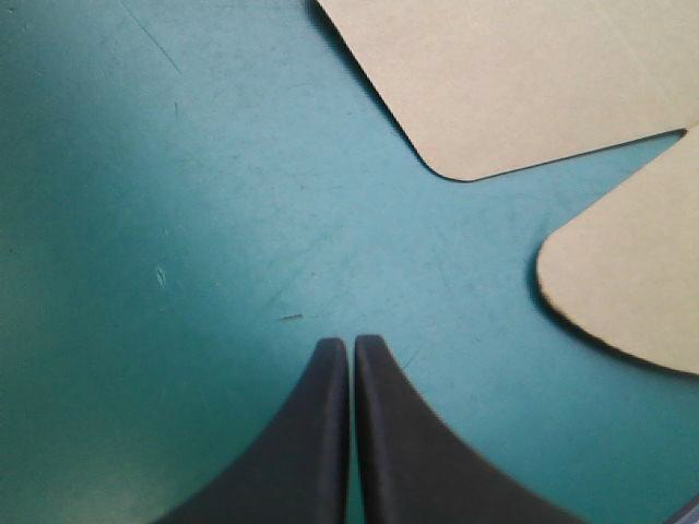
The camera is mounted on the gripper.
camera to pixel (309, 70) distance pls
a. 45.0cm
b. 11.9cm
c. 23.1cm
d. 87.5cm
c
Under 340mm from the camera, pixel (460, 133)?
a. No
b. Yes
b
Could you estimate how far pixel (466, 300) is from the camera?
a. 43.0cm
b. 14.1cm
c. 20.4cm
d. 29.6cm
c
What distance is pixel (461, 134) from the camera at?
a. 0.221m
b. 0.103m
a
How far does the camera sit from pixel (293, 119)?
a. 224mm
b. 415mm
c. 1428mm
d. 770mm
a
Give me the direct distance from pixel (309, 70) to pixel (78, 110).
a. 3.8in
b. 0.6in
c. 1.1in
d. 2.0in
a
